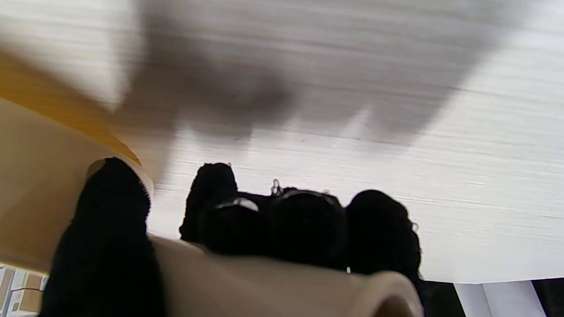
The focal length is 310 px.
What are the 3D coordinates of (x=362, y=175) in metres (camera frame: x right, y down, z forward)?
(0.041, 0.009, 0.163)

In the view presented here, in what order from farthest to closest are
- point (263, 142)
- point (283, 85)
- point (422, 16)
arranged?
point (263, 142)
point (283, 85)
point (422, 16)

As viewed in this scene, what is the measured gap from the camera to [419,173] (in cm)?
15.5

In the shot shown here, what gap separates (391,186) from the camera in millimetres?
172

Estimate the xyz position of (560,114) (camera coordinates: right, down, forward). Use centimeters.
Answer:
(8.8, -1.4, 10.5)

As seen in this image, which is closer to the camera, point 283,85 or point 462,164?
point 283,85

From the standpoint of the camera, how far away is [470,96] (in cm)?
10.0

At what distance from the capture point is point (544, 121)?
10.9cm

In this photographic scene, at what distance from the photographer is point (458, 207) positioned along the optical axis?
0.641ft

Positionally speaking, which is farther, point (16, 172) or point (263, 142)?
point (263, 142)

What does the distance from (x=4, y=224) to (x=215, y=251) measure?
0.06 m

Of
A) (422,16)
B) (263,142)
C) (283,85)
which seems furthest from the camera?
(263,142)

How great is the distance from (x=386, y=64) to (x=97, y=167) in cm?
9.0

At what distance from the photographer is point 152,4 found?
77 mm

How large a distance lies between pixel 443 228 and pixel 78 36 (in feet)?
0.83

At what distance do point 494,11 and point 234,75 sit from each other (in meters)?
0.07

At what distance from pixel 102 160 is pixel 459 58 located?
10.6cm

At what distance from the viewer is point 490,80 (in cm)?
9.3

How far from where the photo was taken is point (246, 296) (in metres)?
0.06

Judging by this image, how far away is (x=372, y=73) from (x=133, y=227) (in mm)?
76

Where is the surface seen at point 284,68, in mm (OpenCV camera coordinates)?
(0, -27, 94)

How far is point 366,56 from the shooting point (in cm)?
8.8

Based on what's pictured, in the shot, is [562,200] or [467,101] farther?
[562,200]
